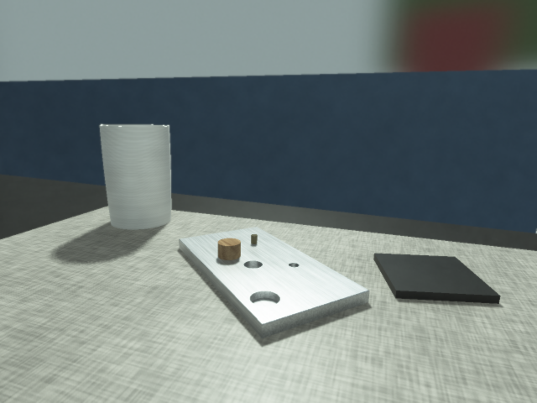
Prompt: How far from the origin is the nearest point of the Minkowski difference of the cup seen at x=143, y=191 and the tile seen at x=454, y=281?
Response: 23 cm

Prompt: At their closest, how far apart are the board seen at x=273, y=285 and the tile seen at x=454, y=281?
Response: 2 cm

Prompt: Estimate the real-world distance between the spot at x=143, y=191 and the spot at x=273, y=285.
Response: 20 cm

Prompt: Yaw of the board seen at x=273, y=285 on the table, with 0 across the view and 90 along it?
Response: 60°

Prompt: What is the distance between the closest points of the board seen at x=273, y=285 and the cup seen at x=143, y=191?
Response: 7 cm

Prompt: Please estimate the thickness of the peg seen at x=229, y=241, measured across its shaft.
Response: 2 cm

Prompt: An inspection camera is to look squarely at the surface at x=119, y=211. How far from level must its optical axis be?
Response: 3°

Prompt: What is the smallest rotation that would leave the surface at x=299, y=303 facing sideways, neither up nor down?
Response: 90°

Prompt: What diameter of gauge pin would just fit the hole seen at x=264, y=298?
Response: 2 cm

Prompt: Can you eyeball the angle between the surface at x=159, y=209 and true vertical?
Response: 2°

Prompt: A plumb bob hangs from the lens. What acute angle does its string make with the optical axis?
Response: 77°

